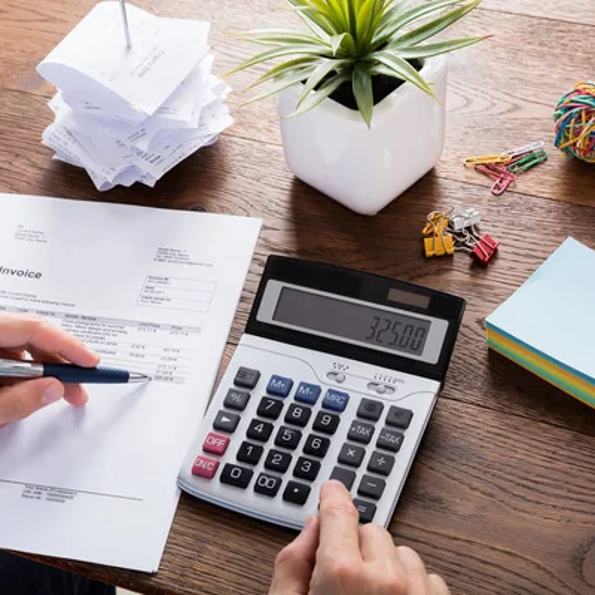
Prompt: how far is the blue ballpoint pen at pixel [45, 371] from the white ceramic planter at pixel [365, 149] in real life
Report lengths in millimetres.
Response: Approximately 278 millimetres

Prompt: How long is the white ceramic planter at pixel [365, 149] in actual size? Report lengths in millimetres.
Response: Approximately 118 millimetres

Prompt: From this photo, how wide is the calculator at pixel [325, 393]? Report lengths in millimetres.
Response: Approximately 144 millimetres

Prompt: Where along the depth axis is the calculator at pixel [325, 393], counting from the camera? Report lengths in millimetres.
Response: Approximately 1133 millimetres

